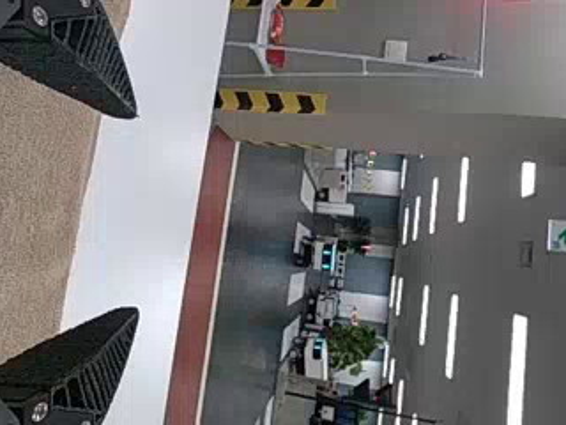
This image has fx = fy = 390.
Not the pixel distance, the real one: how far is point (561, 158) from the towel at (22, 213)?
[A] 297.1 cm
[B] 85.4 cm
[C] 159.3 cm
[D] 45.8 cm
[A]
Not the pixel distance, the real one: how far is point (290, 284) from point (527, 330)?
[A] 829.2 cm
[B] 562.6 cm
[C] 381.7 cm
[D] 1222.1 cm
[C]
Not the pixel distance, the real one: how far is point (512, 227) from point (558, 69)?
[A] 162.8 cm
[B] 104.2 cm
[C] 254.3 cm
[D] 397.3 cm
[C]
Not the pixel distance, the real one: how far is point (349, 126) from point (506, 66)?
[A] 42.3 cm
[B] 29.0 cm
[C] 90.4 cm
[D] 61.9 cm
[C]
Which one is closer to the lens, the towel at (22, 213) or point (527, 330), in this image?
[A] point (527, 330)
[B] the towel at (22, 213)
[B]
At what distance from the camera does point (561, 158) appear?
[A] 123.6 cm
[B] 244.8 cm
[B]
